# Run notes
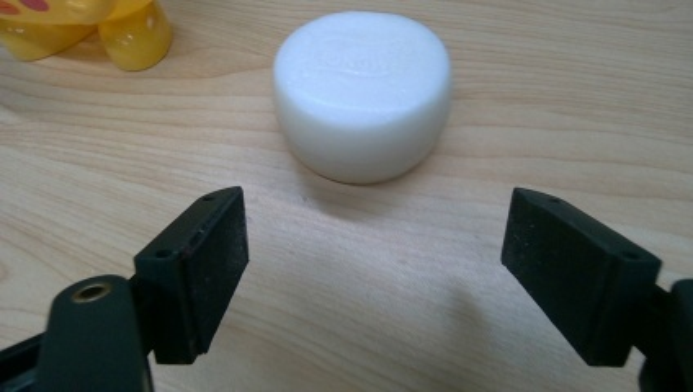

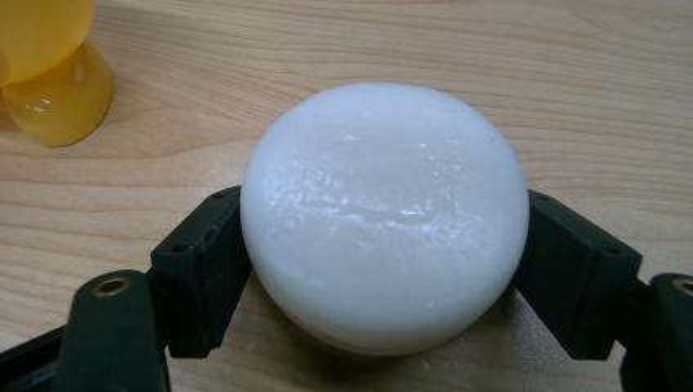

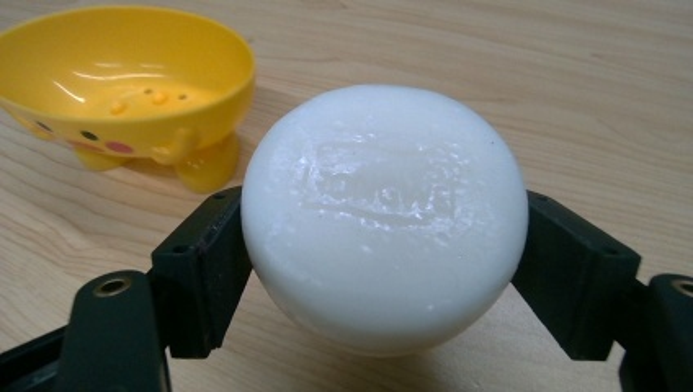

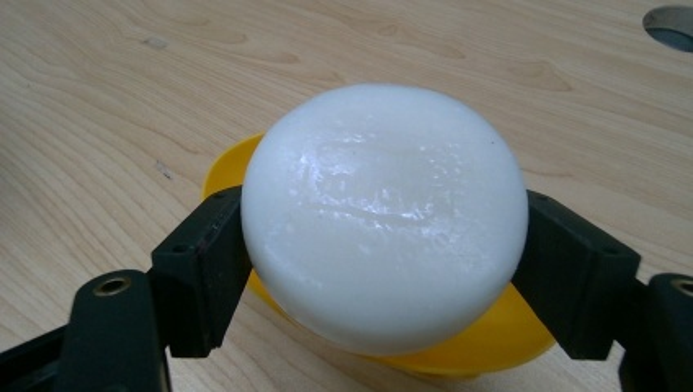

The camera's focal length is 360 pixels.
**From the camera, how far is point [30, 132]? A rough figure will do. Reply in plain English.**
Roughly 23 cm from the viewpoint.

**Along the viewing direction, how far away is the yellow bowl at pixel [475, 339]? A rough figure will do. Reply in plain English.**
It's roughly 11 cm from the lens.

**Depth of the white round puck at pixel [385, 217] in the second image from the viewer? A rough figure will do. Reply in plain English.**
The depth is 7 cm.

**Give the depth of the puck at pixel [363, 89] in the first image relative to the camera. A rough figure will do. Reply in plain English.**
Somewhere near 12 cm.

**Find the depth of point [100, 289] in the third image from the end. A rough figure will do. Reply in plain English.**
Roughly 6 cm.

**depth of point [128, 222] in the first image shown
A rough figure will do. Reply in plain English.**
Point [128, 222] in the first image shown sits about 13 cm away.

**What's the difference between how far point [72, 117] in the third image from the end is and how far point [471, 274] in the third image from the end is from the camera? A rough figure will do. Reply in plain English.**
Roughly 6 cm.

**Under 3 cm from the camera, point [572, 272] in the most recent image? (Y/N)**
N

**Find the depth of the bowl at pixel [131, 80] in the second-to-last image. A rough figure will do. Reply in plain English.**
Maybe 18 cm.

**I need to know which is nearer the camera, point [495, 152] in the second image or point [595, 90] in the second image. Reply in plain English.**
The nearer one is point [495, 152] in the second image.

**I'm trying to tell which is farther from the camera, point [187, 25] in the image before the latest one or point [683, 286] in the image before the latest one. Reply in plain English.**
Point [187, 25] in the image before the latest one is the farther one.

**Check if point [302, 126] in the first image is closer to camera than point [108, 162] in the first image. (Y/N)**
Y

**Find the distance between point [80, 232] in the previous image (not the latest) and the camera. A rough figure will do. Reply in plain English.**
The depth is 17 cm.

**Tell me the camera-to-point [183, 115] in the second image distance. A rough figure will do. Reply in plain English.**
About 14 cm from the camera.

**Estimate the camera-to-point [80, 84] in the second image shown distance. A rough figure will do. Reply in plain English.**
It's roughly 13 cm from the lens.

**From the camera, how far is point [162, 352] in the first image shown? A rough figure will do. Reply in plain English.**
Depth: 6 cm.

